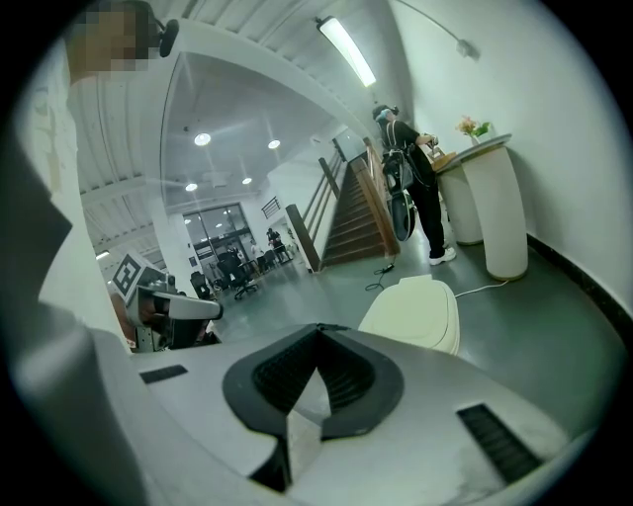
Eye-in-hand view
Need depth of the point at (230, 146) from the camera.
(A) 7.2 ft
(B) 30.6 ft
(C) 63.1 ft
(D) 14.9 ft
(D)

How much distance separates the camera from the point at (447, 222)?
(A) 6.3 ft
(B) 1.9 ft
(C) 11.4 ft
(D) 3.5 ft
(A)

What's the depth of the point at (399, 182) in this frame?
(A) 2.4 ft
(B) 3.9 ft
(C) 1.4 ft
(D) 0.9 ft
(B)

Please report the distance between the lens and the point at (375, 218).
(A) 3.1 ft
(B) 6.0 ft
(B)

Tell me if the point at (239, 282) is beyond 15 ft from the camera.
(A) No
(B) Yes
(A)

